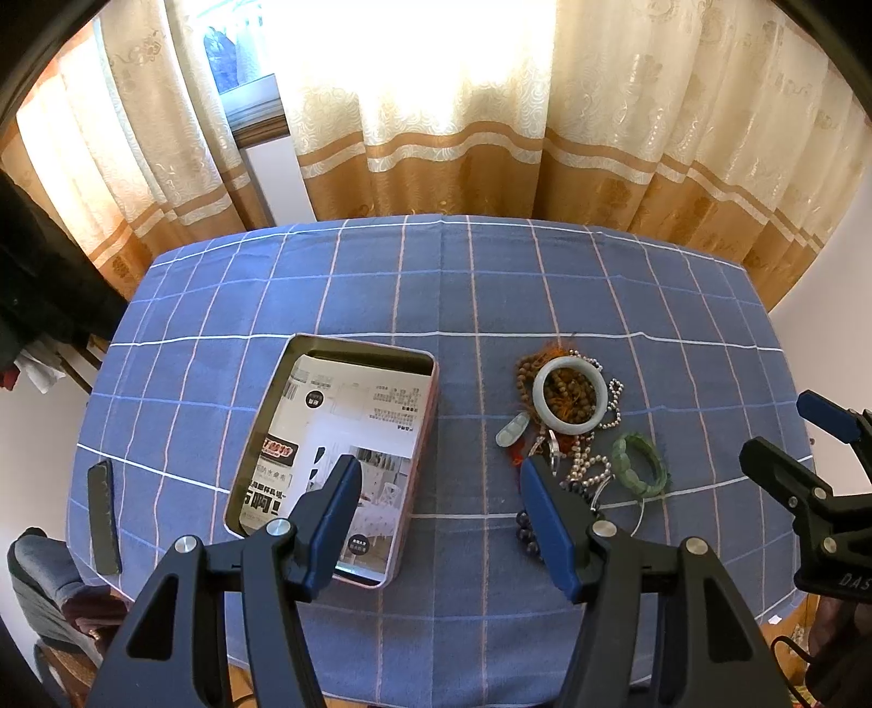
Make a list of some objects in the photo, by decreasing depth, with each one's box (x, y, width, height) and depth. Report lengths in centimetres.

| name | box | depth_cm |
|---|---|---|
| brown bead necklace | [516, 354, 80, 70] | 30.0 |
| white jade bangle | [532, 356, 76, 80] | 29.6 |
| green jade bangle | [611, 433, 59, 66] | 26.0 |
| dark bead bracelet | [516, 510, 26, 51] | 25.4 |
| blue checkered tablecloth | [68, 215, 744, 492] | 22.6 |

